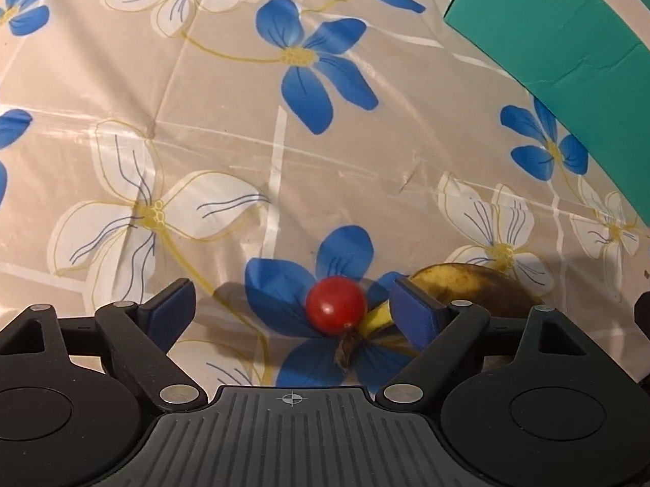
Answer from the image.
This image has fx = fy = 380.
Operator: which is nearer, the small red tomato located at (336, 304) or the teal box
Format: JSON
Robot: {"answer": "small red tomato"}
Operator: Tell me if the small red tomato located at (336, 304) is wider than 11 mm. Format: JSON
Robot: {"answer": true}
